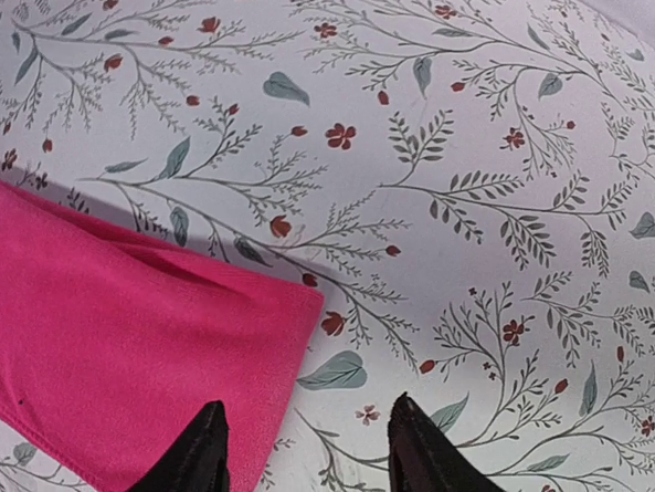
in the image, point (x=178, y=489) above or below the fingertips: below
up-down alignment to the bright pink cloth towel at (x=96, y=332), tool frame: down by 3.8 cm
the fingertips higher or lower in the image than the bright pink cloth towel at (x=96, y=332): lower
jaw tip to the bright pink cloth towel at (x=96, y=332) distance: 13.5 cm
